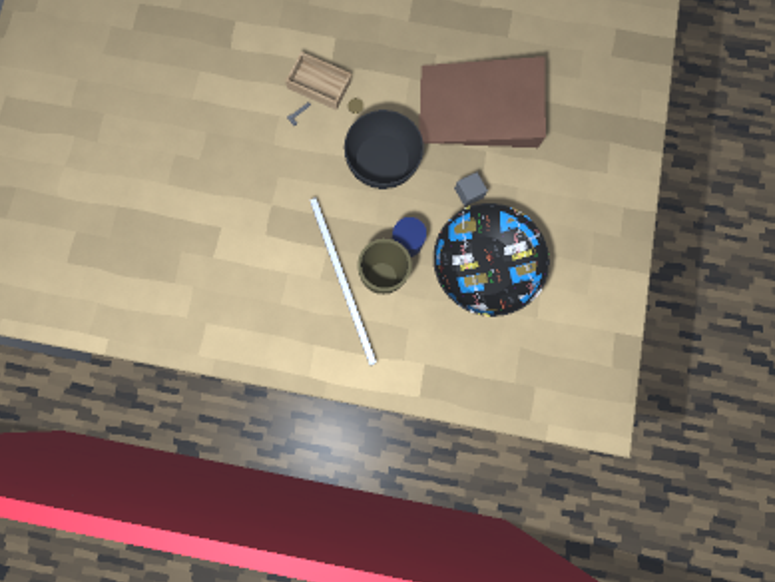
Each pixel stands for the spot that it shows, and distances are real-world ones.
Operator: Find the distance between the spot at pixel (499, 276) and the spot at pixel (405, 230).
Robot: roughly 5.7 inches
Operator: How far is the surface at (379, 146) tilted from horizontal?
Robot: roughly 2 degrees
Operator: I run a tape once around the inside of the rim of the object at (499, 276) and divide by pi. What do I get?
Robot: roughly 5.8 inches
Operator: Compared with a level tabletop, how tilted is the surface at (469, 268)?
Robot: roughly 0 degrees
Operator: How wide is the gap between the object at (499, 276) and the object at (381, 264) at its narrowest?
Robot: roughly 1.4 inches
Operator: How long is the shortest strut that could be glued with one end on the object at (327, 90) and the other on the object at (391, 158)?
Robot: roughly 2.0 inches
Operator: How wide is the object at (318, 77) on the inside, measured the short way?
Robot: roughly 1.7 inches
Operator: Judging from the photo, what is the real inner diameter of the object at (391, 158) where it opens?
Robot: roughly 4.0 inches
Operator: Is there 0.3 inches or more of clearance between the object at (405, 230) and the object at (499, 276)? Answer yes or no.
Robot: yes
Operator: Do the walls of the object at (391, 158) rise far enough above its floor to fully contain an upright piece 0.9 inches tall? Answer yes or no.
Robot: yes
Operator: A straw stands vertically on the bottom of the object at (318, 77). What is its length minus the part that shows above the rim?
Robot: roughly 0.8 inches
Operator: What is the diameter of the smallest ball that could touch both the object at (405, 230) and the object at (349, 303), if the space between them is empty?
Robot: roughly 3.0 inches
